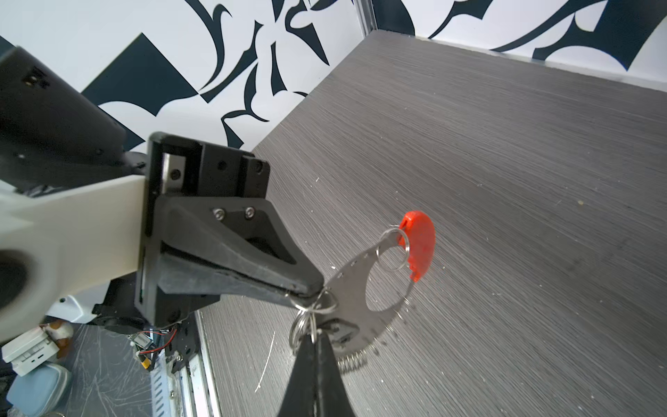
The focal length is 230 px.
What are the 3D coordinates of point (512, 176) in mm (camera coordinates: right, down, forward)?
(265, -45, 317)

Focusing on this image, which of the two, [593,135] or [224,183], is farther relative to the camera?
[593,135]

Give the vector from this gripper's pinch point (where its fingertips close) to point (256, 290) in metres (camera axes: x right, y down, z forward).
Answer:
(-0.027, -0.017, 0.012)

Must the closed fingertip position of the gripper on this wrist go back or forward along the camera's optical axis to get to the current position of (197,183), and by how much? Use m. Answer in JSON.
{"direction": "forward", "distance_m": 0.041}

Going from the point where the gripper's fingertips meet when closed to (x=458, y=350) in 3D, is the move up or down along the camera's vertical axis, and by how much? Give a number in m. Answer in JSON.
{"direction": "down", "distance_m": 0.096}

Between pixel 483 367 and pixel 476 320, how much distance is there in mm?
43

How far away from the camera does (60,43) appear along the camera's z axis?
1.349ft

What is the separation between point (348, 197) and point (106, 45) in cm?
52.9

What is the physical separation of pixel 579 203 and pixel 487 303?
154mm

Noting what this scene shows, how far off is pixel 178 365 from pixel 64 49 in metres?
0.568

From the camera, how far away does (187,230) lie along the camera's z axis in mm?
112

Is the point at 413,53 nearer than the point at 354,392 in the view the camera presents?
No

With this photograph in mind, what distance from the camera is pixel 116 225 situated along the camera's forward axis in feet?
0.377

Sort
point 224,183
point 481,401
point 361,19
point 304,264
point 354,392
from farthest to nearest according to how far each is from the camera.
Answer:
point 361,19 > point 354,392 > point 481,401 > point 224,183 > point 304,264

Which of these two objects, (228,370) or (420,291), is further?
(228,370)

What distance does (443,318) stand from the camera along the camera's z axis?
0.281 metres

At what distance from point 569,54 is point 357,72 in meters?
0.374

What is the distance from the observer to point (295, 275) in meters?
0.106

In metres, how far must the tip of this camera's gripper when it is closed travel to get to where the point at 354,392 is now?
0.255

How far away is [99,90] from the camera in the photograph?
47.0 cm

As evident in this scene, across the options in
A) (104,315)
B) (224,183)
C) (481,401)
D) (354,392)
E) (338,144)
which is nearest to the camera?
(224,183)

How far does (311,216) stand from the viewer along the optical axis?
17.27 inches

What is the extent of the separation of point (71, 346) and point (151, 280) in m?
0.766

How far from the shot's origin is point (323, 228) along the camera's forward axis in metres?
0.415

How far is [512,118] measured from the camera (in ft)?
1.155

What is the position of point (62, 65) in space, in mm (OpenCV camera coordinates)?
(-468, -252, 426)

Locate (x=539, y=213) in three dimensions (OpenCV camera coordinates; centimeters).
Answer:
(27.2, 0.2, 28.5)
